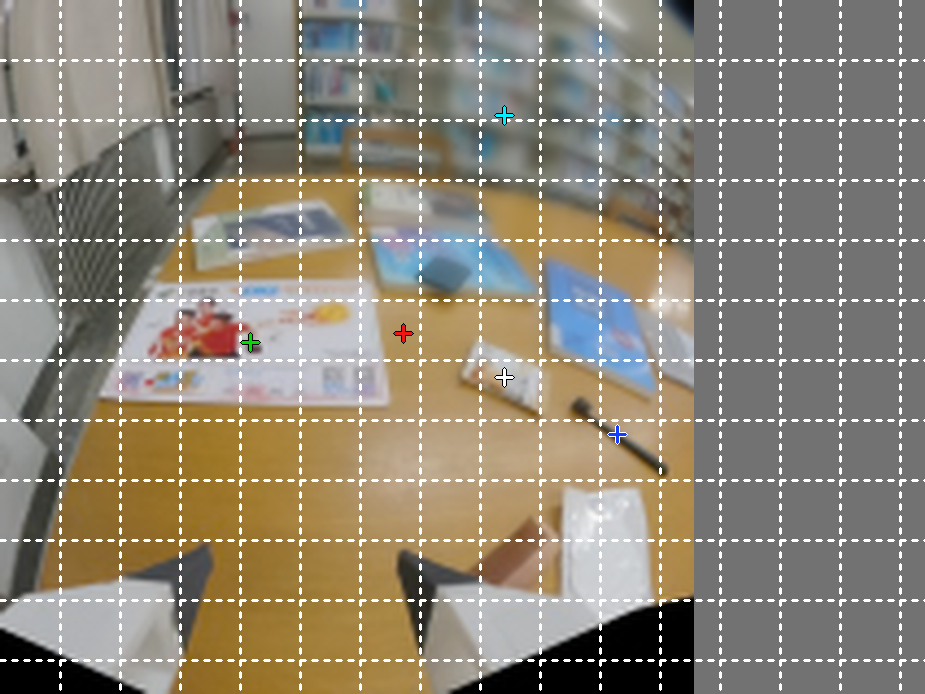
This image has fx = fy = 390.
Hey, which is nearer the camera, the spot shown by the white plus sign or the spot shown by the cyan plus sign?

spot shown by the white plus sign

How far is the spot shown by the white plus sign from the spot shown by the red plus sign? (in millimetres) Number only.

135

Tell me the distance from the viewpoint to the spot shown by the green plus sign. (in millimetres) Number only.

442

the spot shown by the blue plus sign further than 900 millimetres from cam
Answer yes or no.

no

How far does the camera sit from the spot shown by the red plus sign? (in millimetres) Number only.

472

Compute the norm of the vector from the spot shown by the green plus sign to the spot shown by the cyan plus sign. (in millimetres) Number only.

2486

